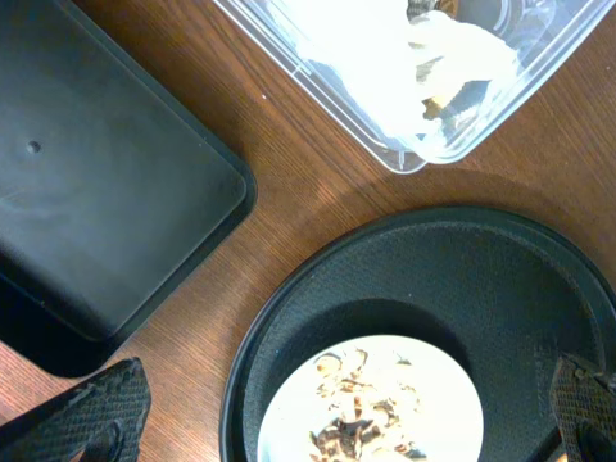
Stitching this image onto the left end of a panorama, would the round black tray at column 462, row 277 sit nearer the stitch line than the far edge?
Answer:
yes
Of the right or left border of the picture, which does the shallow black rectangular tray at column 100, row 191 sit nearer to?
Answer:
left
